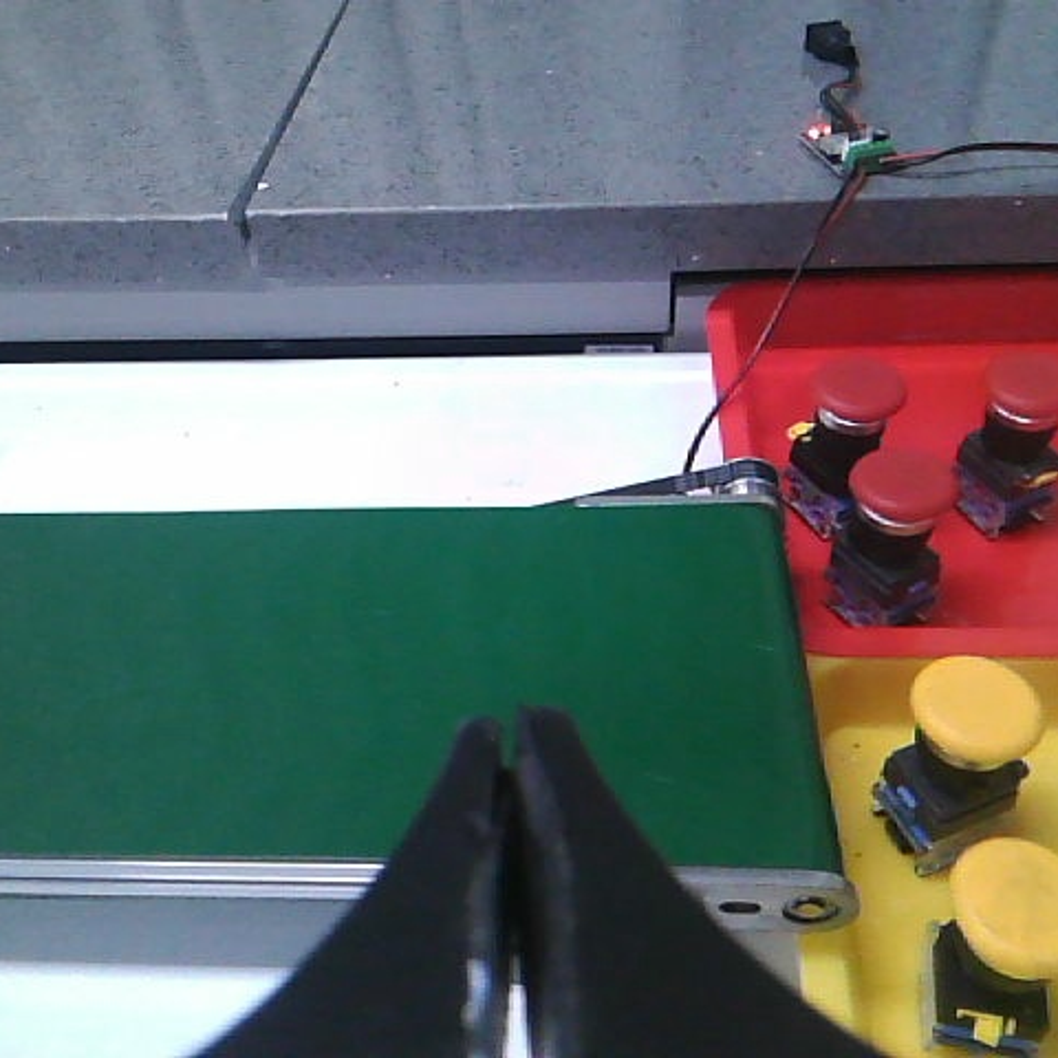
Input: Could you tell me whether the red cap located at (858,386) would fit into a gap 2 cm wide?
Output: no
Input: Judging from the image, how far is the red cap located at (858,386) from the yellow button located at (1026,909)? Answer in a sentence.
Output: Going straight from the red cap located at (858,386) to the yellow button located at (1026,909) covers 21.9 cm.
